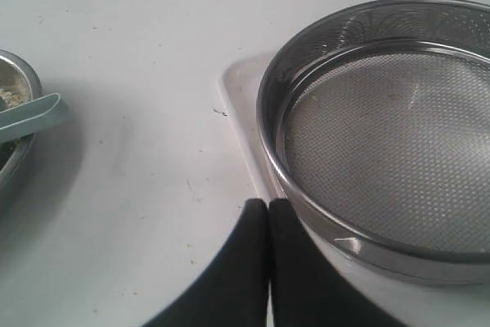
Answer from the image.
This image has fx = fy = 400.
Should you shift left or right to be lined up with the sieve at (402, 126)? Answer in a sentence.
For alignment with the sieve at (402, 126), the direction of travel is right.

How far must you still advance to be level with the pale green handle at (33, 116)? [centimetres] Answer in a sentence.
Along where the gripper points, the separation between its tips and the pale green handle at (33, 116) is 14.1 centimetres.

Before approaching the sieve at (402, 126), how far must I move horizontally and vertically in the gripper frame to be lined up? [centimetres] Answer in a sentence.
The alignment correction needed for the sieve at (402, 126) in the end effector's frame is 10.1 centimetres to the right and 3.6 centimetres down.

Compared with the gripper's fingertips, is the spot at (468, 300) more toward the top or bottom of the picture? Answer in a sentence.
The spot at (468, 300) is closer to the bottom edge than the gripper's fingertips.

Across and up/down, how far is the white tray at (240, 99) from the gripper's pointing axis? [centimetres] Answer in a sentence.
To center the white tray at (240, 99) on the tool axis, the gripper moves 1.9 centimetres to the left and 2.8 centimetres down.

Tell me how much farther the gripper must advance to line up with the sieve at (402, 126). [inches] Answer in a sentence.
For the fingertips to be even with the sieve at (402, 126), the arm must advance 6.9 inches.

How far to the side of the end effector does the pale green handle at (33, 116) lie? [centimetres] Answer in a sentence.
The lateral offset of the pale green handle at (33, 116) from the gripper fingertips is 14.5 centimetres to the left.

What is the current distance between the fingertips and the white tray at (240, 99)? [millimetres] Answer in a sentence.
The white tray at (240, 99) sits 219 millimetres from the gripper's fingertips.

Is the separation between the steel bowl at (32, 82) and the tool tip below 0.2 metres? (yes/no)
No.

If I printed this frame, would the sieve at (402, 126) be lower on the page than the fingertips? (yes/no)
No.

